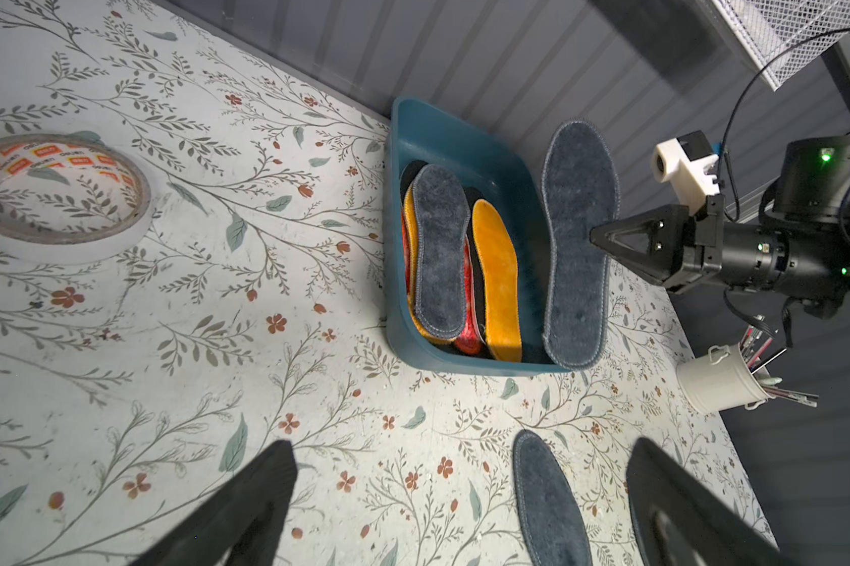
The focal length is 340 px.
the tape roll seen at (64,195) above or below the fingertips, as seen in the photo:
Above
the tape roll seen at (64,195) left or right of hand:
Left
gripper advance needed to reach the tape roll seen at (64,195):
0.184 metres
